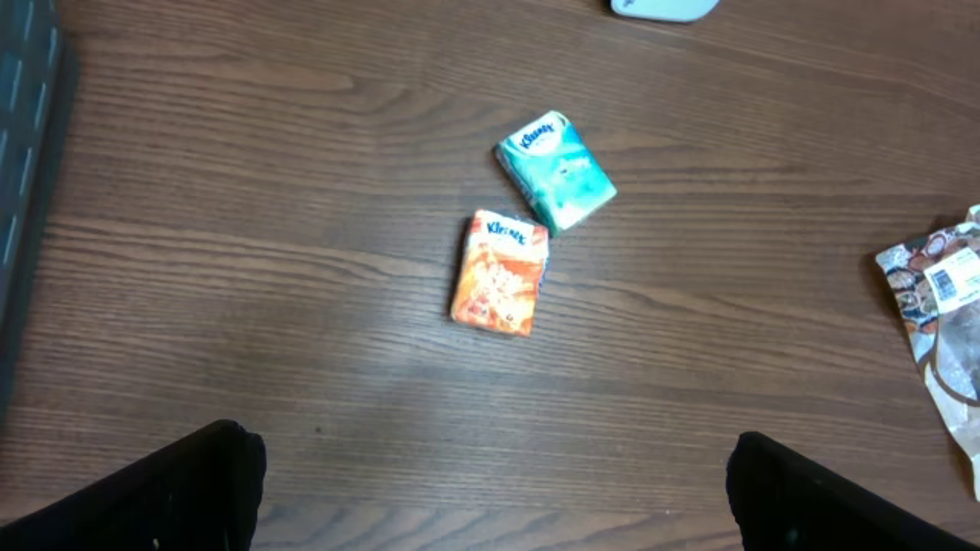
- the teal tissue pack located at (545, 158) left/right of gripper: Right
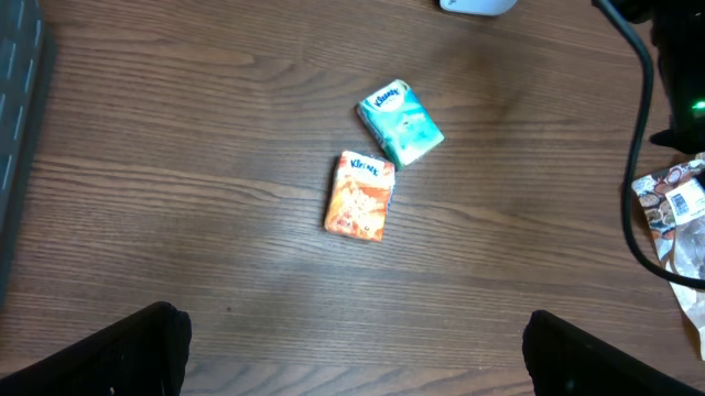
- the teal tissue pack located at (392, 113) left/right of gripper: Right
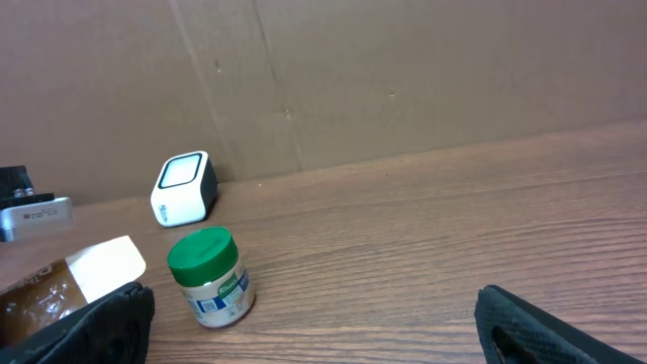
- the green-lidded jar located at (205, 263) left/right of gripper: Left
